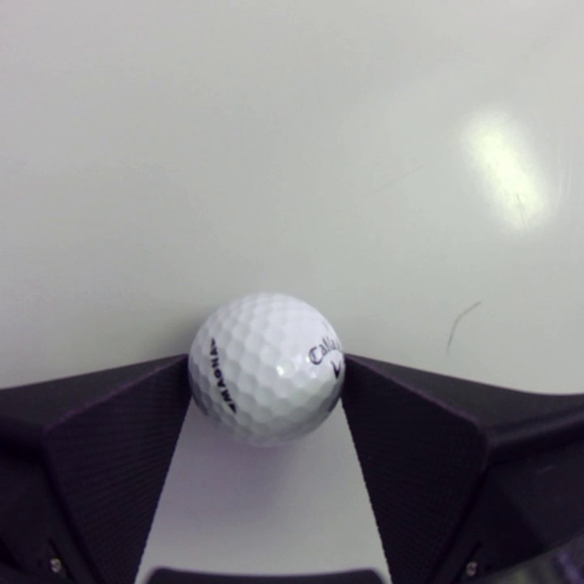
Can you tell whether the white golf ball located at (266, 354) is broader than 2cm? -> yes
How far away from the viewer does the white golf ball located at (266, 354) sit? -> roughly 10.5cm
